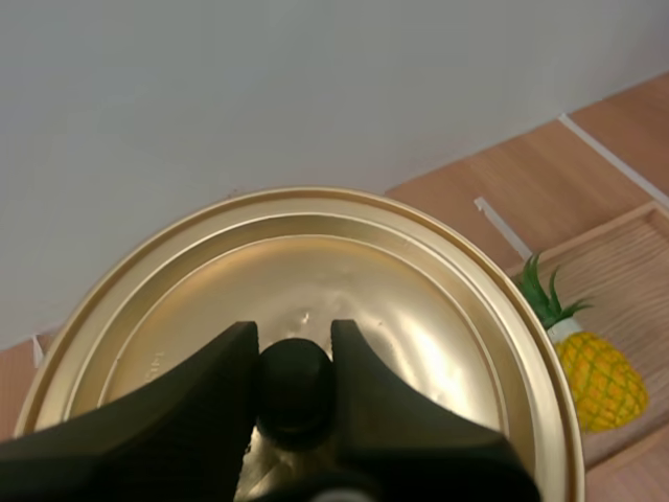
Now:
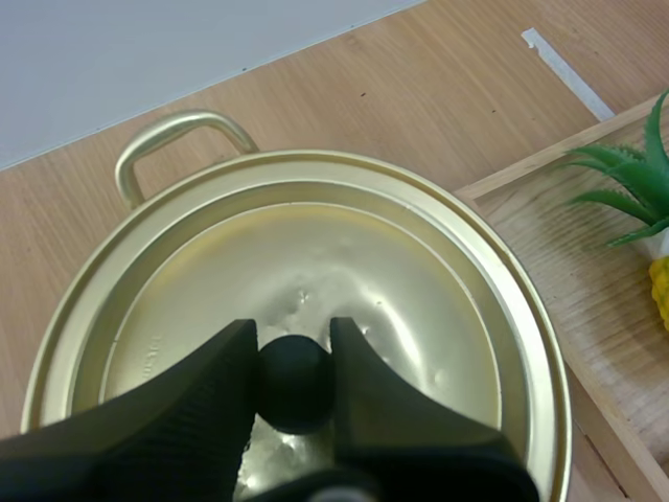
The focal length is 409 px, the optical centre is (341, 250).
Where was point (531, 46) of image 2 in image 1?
[480, 209]
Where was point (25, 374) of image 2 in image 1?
hidden
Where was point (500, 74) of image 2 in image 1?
[458, 229]
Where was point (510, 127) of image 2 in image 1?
hidden
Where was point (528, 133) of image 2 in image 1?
hidden
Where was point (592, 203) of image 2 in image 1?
hidden
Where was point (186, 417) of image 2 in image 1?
on the gripper
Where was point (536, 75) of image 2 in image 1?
[482, 229]
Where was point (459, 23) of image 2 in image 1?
[432, 195]
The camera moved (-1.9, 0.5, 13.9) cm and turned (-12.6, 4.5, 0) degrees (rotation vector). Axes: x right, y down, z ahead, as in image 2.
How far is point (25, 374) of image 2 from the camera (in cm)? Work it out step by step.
In image 1: hidden, so can't triangulate
Estimated depth ≈ 20.0 cm
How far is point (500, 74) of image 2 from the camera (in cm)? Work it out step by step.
In image 1: (458, 229)
Lens distortion: small
Corrected for the turn = (458, 229) rotated by (12.6, -4.5, 0) degrees = (427, 138)
Parallax in x = 427 − 500 = -73 px
Pixels from centre = 427 − 341 = 86 px
Depth = (focal length × move right − pixels from centre × move ahead) / parallax = (409 × (-1.9) − 86 × 13.9) / (-73) = (-777.1 − 1195.4) / (-73) = -1972.5 / (-73) = 27.0 cm
